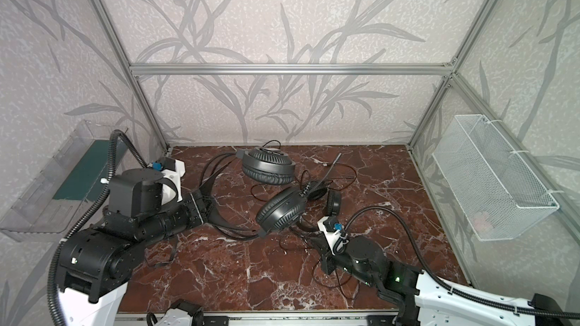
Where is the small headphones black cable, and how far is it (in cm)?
(325, 164), 116.0 cm
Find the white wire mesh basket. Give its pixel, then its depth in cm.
(493, 204), 79.0 cm
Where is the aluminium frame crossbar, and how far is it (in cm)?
(135, 69), 95.7 cm
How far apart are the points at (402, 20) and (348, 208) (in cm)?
68.3
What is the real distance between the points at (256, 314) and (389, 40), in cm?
101.1
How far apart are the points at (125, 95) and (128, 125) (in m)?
0.110
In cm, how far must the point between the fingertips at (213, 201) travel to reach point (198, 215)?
10.9
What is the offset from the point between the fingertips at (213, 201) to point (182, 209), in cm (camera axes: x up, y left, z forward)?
-0.1, 3.1, -10.7
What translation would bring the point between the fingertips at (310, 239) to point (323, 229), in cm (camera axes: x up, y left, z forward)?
5.2, -2.1, -10.1
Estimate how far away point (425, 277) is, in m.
0.546
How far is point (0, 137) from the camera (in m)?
0.535
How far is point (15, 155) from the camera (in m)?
0.569
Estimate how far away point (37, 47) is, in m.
0.621
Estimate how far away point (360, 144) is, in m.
1.249
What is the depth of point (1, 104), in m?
0.535
